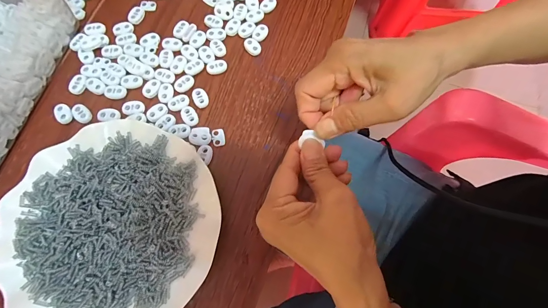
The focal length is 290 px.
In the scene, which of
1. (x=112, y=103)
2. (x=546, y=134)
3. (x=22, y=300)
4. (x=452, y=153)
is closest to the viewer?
(x=22, y=300)

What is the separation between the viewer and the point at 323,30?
0.341 meters

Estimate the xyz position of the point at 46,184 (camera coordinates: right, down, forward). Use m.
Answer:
(-0.206, 0.028, 0.260)

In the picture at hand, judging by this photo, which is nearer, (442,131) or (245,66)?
(245,66)

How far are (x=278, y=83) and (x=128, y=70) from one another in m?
0.162

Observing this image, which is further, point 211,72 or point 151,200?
point 211,72

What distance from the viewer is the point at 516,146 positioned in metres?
0.360

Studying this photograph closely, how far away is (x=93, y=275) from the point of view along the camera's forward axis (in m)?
0.242

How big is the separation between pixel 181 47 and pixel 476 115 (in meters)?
0.359

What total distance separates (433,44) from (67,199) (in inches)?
13.03

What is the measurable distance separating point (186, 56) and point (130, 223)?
184 mm

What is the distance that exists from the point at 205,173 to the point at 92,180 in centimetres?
10.2

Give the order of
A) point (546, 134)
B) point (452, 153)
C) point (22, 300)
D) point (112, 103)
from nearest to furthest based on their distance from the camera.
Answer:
1. point (22, 300)
2. point (112, 103)
3. point (546, 134)
4. point (452, 153)

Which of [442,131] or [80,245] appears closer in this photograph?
[80,245]

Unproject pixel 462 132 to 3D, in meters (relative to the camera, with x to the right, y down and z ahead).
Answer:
(0.242, -0.027, 0.368)

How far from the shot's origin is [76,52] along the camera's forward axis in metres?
0.323

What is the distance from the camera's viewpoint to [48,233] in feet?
0.812

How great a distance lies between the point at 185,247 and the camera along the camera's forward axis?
0.250 meters

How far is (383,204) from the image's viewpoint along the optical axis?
15.76 inches

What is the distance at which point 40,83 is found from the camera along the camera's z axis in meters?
0.302

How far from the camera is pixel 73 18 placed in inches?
12.57

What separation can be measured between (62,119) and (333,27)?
0.315 metres

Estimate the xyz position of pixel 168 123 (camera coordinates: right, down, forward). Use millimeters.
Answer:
(-110, -31, 298)
